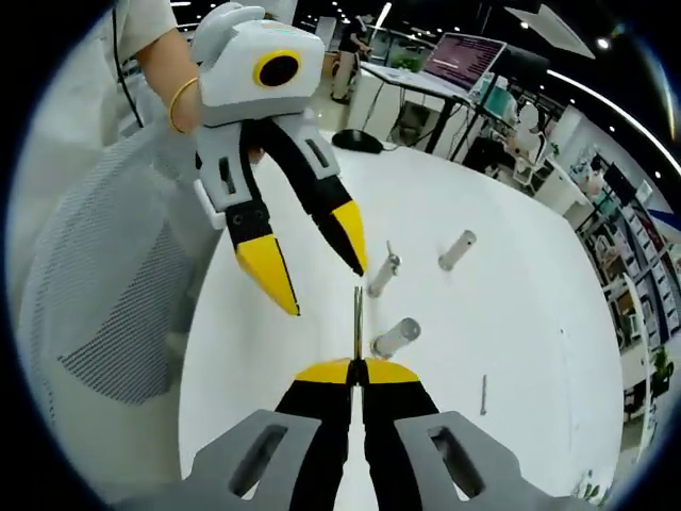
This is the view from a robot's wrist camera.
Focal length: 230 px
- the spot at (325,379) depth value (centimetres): 8.4
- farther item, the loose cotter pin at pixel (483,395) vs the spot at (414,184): spot at (414,184)
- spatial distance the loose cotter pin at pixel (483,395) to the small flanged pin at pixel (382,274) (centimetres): 19.5
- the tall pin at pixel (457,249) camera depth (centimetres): 26.7
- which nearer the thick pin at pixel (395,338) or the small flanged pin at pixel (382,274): thick pin
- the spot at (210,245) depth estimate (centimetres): 24.3
